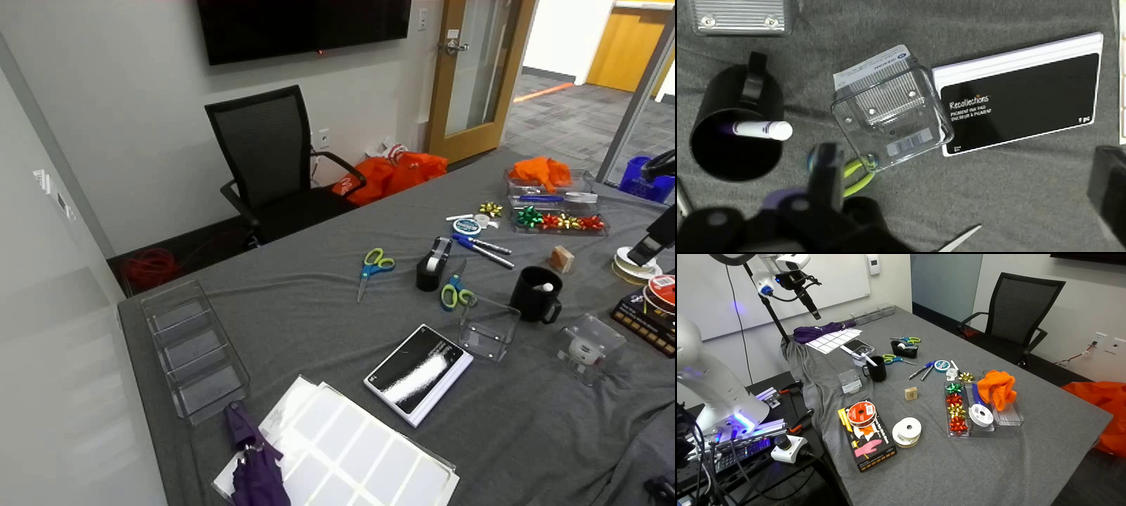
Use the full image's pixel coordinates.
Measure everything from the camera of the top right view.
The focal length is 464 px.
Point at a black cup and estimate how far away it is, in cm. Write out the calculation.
Pixel: (733, 96)
Edges: (723, 181), (766, 55)
Span in the image = sqrt((766 - 723)^2 + (181 - 55)^2) = 133 px
Actual span ≈ 13.2 cm
Depth = focal length * actual span / span in the image = 464 * 13.2 / 133 = 46.1 cm
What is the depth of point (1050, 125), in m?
0.578
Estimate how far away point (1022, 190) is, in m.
0.653
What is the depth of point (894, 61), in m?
0.478
